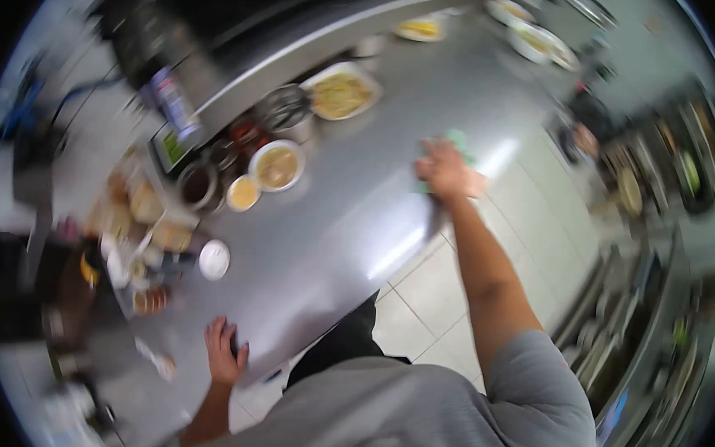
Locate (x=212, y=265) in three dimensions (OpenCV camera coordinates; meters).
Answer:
(-0.313, 0.087, 0.487)

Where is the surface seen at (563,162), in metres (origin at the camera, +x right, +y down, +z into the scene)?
(1.518, -0.467, 1.416)

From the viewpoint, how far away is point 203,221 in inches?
20.12

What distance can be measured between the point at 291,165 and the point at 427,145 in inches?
11.67

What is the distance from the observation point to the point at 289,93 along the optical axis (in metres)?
0.503

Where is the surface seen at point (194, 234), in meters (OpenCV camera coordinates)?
(-0.378, 0.023, 0.510)

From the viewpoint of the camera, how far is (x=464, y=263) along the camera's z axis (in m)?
0.388

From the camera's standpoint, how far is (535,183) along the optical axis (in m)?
1.461

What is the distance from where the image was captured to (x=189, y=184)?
0.457 m

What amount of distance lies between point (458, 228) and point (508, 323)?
21.3cm

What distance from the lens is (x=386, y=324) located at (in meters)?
1.286

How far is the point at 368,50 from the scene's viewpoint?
0.599 m

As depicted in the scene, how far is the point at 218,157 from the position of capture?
45.8 centimetres

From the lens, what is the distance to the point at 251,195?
50.0cm
